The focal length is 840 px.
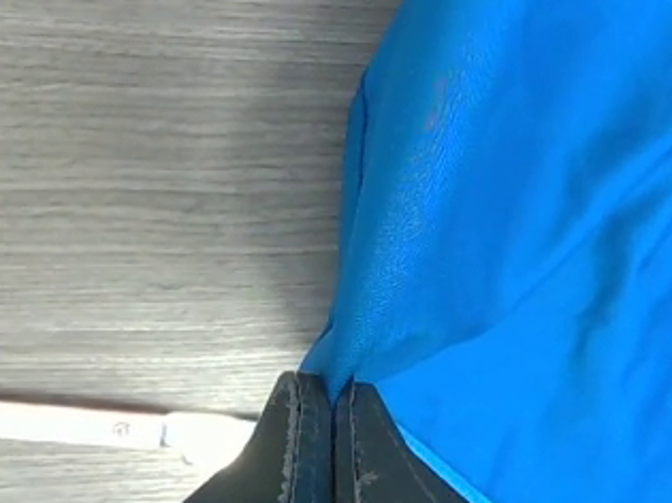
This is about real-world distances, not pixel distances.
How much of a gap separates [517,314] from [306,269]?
0.076m

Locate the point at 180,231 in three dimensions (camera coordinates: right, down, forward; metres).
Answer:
(-0.050, -0.006, 0.272)

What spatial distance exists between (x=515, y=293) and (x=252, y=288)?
0.292 ft

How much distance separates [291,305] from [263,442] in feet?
0.580

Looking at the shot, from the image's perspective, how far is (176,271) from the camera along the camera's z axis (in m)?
0.273

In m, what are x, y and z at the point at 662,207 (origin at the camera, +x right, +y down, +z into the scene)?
(0.115, -0.015, 0.293)

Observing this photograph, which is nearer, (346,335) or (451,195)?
(346,335)

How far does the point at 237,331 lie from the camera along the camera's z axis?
0.921 ft

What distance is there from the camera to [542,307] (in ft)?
0.964

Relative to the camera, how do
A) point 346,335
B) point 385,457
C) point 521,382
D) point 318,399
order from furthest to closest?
point 521,382 → point 346,335 → point 318,399 → point 385,457

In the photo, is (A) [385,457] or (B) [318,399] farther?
(B) [318,399]

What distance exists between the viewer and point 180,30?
10.38 inches

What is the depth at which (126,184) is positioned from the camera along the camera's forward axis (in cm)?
26.6

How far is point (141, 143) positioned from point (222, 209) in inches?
1.28

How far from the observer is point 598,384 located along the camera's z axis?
0.302 meters

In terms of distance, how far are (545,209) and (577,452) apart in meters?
0.094

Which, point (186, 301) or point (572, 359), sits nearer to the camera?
point (186, 301)

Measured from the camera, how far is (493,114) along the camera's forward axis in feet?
0.888

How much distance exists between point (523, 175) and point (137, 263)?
0.424 ft

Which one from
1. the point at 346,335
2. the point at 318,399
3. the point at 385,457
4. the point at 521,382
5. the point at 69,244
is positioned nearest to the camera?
the point at 385,457

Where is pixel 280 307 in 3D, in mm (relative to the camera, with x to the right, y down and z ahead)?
(-19, 19, 283)

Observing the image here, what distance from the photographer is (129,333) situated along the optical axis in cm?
27.3

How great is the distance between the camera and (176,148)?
0.879 feet
